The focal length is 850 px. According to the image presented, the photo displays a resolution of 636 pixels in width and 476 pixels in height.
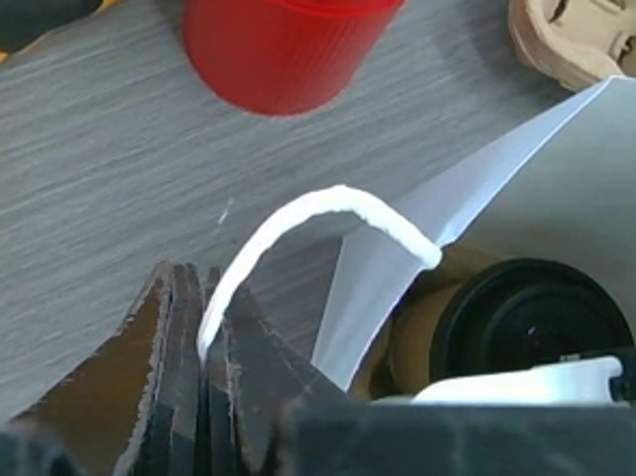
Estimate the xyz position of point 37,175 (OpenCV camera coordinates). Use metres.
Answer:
(-0.152, -0.034, 0.443)

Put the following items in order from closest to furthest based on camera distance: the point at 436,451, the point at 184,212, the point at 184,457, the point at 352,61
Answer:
the point at 436,451 → the point at 184,457 → the point at 352,61 → the point at 184,212

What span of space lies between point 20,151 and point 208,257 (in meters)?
0.12

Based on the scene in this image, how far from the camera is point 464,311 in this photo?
35.7cm

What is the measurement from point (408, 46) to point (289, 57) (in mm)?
126

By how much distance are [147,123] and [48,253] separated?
0.09 m

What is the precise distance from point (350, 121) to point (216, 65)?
0.288 ft

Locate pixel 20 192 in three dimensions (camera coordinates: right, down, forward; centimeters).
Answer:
(-16.0, -2.4, 44.0)

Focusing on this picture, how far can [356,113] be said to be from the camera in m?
0.49

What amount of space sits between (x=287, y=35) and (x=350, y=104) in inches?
4.66

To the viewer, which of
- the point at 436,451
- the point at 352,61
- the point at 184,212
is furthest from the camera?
the point at 184,212

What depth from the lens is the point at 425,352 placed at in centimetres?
37.8

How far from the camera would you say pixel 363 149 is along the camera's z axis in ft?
1.59

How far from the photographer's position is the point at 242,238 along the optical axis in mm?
462

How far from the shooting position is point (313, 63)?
408 mm

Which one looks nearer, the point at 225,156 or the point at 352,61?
the point at 352,61

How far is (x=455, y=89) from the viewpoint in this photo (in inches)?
19.89

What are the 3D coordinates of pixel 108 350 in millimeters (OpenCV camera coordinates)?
(-25, 13, 101)

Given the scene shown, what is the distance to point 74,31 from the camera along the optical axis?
46.1 centimetres

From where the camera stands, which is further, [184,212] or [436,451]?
[184,212]

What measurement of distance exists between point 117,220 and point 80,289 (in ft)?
0.14

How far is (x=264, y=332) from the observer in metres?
0.11

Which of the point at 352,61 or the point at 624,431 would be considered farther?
the point at 352,61
